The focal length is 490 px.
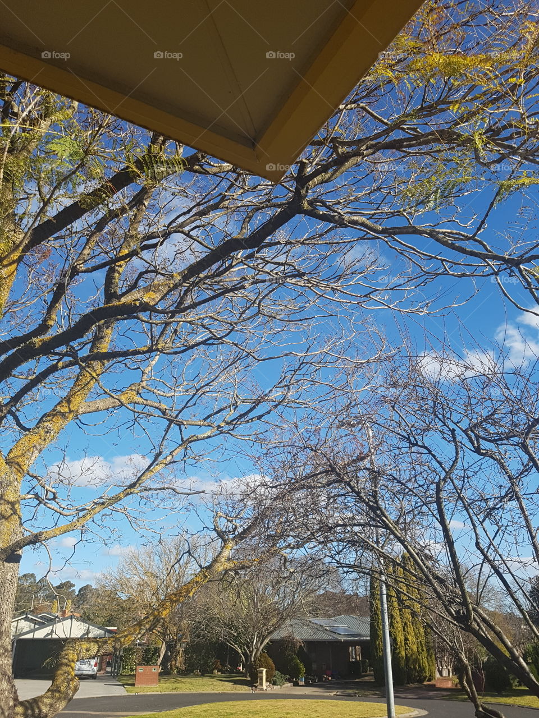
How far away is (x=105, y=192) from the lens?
2.71 meters

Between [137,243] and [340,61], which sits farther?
[137,243]

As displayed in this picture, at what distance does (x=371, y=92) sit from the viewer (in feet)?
10.2

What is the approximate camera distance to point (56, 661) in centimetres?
569

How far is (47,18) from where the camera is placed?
1.34 metres

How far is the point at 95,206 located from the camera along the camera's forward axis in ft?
9.78

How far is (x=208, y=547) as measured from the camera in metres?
7.89

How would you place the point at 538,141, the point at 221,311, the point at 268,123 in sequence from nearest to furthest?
the point at 268,123 → the point at 538,141 → the point at 221,311

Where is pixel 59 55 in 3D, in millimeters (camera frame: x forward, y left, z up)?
(1456, 620, 899)

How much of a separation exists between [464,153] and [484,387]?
203 cm

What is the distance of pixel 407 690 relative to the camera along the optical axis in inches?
805

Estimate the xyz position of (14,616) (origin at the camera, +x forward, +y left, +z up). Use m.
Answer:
(5.48, 2.84, -2.86)

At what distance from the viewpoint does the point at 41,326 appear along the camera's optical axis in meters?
4.15

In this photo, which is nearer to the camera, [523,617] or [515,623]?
[523,617]

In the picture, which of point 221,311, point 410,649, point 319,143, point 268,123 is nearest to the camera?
point 268,123

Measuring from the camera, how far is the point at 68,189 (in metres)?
2.42

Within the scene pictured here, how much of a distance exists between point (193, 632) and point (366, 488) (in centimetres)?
2625

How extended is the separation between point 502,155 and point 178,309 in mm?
2157

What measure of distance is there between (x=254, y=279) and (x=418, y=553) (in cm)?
303

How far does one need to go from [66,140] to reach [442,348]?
11.0 feet

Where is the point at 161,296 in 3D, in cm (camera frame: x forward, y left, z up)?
(399, 87, 51)

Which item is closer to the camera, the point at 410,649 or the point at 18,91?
the point at 18,91

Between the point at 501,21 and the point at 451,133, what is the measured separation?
559 mm
